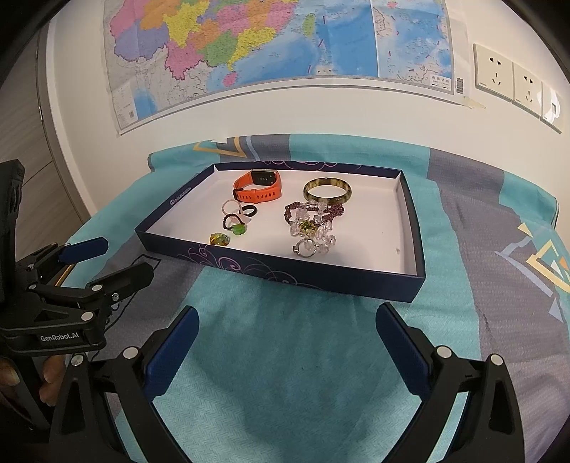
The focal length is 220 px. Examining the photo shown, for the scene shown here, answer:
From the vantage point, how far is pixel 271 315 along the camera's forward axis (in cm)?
15.9

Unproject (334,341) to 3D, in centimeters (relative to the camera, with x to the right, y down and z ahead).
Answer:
(3.3, 6.5, 13.7)

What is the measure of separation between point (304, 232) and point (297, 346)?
0.372ft

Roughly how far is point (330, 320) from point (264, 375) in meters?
0.06

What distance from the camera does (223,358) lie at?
136 mm

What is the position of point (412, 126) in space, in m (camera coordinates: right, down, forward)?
(0.215, -0.204, 0.284)

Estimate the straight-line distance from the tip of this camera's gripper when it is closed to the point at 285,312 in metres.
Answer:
0.03

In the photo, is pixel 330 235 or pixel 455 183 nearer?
pixel 330 235

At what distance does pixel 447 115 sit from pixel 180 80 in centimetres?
55.1

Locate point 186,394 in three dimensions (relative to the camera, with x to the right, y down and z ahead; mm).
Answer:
(-69, 102, 114)

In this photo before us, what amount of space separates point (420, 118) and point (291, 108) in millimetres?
231

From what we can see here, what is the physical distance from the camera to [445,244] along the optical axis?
185 mm

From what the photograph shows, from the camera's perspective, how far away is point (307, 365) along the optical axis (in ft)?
0.42

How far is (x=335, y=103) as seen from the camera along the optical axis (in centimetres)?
31.1

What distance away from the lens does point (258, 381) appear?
121 mm

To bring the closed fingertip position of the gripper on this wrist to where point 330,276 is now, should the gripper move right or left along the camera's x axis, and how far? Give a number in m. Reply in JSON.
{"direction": "right", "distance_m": 0.030}

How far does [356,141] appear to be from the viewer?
1.089ft

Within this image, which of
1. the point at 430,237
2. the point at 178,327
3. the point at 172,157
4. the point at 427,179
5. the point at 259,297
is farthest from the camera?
the point at 172,157

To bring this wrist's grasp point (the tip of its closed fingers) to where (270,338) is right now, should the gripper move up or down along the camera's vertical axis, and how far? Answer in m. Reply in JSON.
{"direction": "down", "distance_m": 0.029}

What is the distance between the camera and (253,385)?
0.393ft

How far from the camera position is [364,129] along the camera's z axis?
0.32 m

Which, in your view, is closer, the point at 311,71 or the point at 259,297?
the point at 259,297

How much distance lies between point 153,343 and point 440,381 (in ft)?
0.35

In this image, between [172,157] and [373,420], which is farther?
[172,157]

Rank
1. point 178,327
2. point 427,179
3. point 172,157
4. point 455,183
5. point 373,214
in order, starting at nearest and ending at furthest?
point 178,327 < point 373,214 < point 427,179 < point 455,183 < point 172,157

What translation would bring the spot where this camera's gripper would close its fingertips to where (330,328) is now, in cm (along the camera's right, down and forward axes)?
(3.0, 2.2, 1.6)

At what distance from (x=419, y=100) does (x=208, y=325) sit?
42.2cm
